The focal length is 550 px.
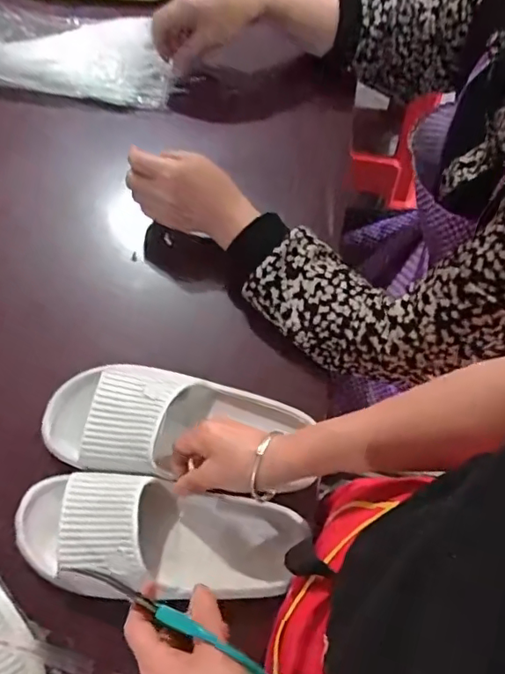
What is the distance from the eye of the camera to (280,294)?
1.859 feet

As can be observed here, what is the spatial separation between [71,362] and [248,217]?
0.397 meters

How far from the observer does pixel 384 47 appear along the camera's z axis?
0.733m

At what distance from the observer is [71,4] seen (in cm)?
81.9

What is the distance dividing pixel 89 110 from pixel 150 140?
7.9cm

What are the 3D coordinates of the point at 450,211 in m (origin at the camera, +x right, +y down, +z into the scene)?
(0.199, -0.123, 0.586)

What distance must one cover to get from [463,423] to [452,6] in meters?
0.520

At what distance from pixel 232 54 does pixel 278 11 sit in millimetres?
71

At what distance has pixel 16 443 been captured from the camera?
0.829 m

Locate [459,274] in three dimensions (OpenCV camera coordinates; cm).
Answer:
(17.6, -5.0, 48.6)

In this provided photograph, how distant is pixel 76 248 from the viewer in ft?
2.541

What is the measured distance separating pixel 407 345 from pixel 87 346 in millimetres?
503

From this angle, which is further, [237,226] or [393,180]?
[393,180]

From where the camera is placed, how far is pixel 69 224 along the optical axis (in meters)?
0.756

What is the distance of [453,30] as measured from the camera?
0.675 m

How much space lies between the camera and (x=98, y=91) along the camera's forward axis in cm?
73.2

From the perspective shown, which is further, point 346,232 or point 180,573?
point 346,232

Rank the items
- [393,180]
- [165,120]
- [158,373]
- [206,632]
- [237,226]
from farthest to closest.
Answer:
[393,180]
[165,120]
[237,226]
[158,373]
[206,632]

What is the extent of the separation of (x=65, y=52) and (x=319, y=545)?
2.190 feet

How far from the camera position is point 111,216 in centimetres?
76.9

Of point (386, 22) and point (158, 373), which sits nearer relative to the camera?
point (158, 373)

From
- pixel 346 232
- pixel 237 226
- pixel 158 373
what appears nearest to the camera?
pixel 158 373

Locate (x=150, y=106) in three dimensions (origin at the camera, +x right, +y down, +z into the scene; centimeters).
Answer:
(-12.9, -28.2, 73.6)
